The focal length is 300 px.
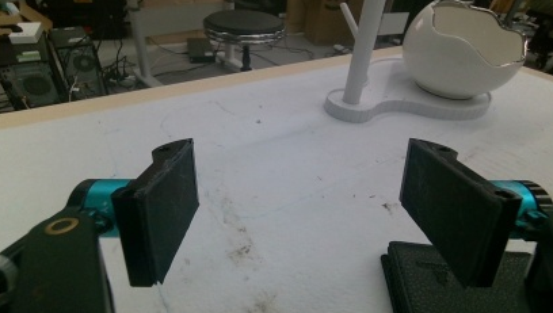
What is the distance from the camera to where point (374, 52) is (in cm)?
57.6

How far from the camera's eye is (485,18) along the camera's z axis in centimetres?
38.1

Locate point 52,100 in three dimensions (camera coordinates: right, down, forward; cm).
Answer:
(-91.7, -22.7, 118.3)

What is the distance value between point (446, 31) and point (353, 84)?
0.178 m

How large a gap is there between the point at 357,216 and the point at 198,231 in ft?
0.385

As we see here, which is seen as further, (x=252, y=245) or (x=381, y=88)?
(x=381, y=88)

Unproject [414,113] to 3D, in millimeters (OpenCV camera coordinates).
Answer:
(169, -54, 362)

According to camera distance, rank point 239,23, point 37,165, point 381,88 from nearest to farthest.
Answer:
point 37,165, point 381,88, point 239,23

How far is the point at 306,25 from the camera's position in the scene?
2.669 m

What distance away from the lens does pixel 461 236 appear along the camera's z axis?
7.8cm

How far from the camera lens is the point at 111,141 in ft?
0.891

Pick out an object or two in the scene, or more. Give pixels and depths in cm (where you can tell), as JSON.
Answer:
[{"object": "phone", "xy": [454, 277]}, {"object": "bowl", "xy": [464, 49], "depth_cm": 31.5}]

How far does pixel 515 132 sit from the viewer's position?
0.350 metres

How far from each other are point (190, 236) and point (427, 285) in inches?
5.84

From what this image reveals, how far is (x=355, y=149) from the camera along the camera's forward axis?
294 millimetres

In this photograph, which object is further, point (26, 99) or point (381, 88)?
point (26, 99)

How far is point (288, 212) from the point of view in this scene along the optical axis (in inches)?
8.75

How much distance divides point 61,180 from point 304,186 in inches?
7.58
